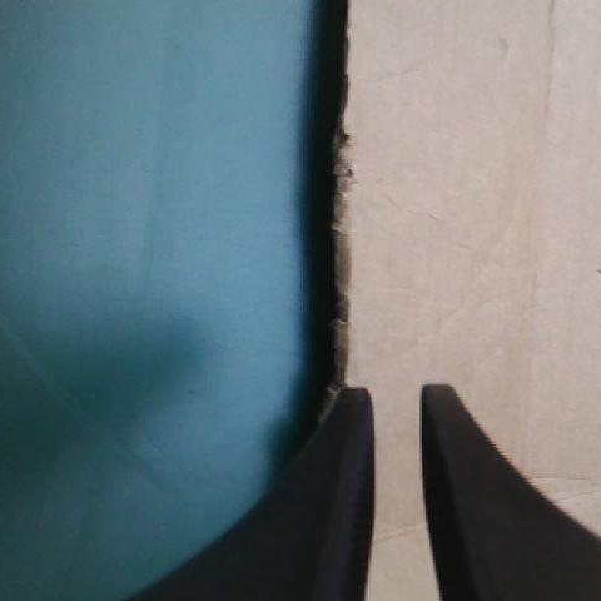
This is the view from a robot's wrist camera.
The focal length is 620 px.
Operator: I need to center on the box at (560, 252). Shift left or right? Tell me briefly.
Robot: The answer is right.
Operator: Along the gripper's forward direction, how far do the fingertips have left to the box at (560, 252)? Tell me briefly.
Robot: The box at (560, 252) is 13.7 cm ahead.
